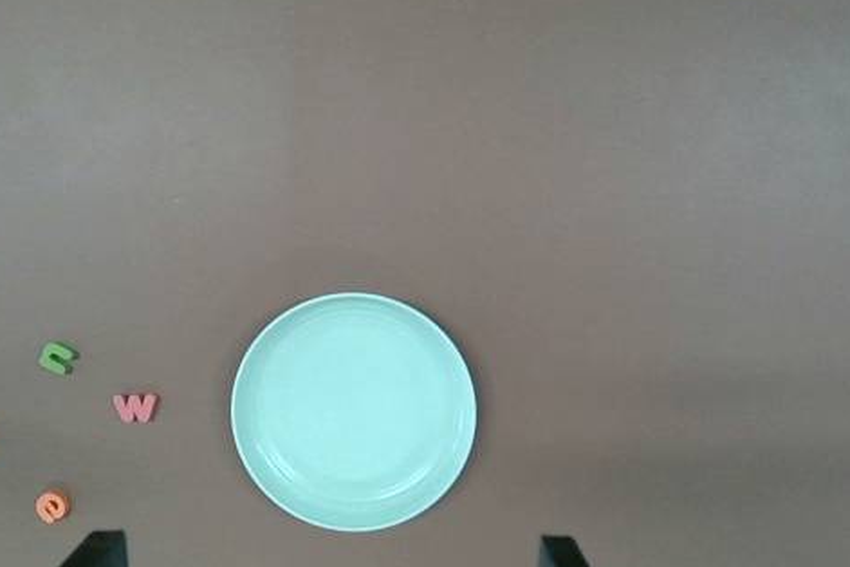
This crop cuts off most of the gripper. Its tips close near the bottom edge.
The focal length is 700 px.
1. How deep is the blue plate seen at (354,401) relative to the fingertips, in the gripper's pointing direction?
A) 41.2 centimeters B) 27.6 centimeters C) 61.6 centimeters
A
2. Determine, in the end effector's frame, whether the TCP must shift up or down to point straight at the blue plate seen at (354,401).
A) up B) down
B
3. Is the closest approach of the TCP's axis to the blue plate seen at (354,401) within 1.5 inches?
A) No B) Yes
A
